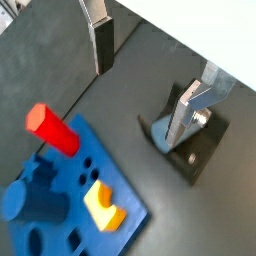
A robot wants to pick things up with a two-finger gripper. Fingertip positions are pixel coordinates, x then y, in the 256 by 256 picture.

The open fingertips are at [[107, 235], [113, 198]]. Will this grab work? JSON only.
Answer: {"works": true}

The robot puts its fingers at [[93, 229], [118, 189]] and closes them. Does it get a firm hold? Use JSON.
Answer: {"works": true}

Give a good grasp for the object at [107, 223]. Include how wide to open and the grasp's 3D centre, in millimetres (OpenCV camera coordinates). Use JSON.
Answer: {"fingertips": [[96, 223], [115, 196]], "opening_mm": 44, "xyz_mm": [-31, 98, 253]}

